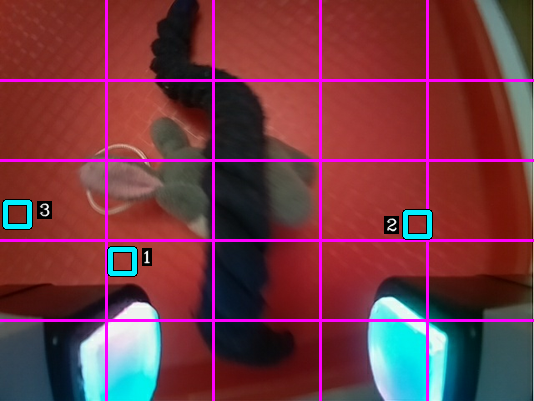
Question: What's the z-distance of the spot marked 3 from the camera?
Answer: 0.139m

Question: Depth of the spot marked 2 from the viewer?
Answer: 0.143m

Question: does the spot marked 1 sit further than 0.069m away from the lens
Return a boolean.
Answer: True

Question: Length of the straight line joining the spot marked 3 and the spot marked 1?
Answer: 0.065m

